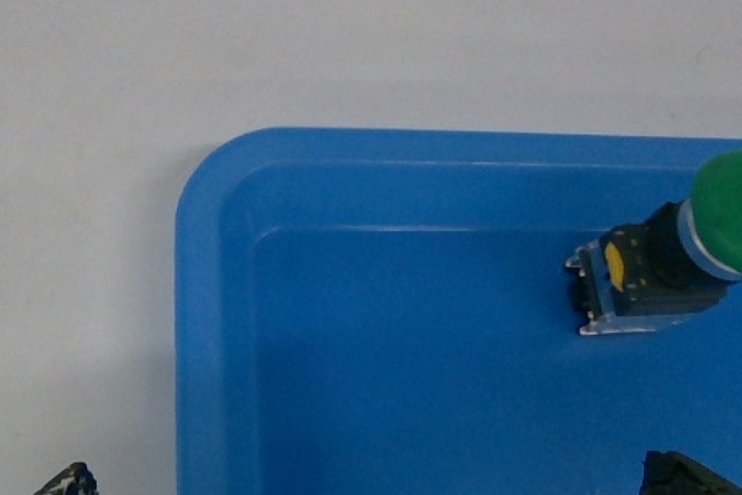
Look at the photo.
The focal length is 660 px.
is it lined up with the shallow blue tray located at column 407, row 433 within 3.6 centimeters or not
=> No
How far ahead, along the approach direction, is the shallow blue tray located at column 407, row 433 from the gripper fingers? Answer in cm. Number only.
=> 9.6
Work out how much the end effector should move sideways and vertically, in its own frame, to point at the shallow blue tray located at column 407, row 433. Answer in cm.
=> right 2.2, down 6.9
